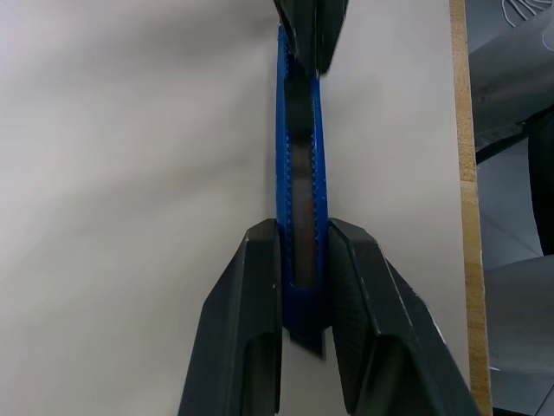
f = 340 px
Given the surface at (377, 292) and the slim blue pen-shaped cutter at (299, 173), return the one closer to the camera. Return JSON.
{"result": "surface at (377, 292)"}
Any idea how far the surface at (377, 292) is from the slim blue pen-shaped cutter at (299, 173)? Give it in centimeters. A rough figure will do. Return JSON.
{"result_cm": 4}
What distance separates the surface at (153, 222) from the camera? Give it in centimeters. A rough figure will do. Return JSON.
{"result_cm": 11}
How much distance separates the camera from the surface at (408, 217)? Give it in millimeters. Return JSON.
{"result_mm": 113}
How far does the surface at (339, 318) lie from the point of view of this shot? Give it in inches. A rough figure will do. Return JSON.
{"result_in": 3}
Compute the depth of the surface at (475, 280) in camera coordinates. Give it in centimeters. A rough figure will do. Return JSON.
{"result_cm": 11}
